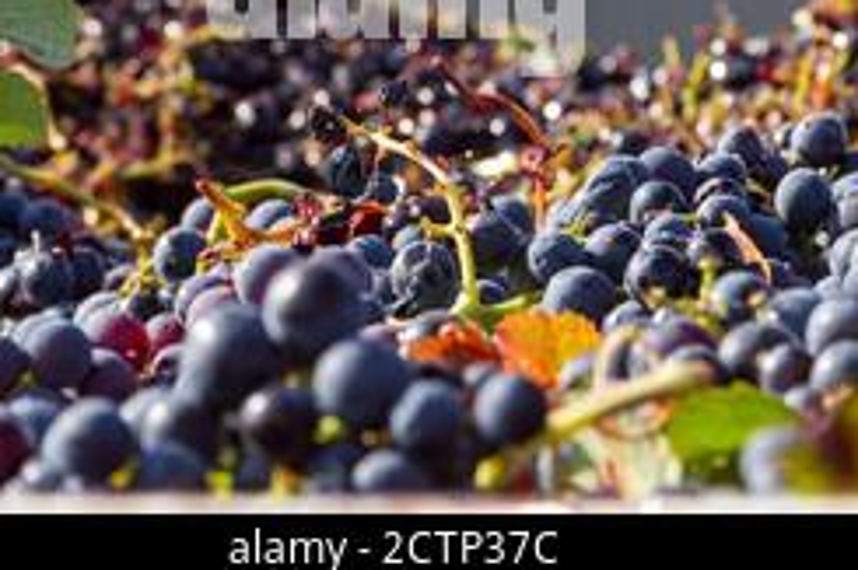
Q1. What's the straight distance from the grape stem near (597, 414) over to the grape near (309, 309)? A rough figure will do.
A1. My estimate is 5 centimeters.

